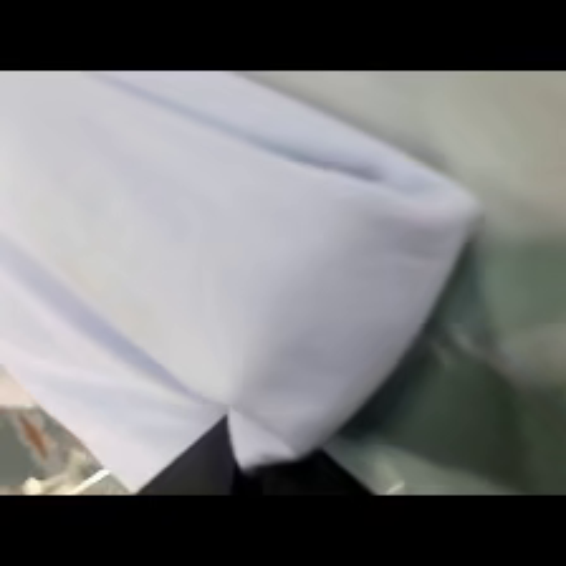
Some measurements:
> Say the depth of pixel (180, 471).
Roughly 14.0 centimetres from the viewpoint.
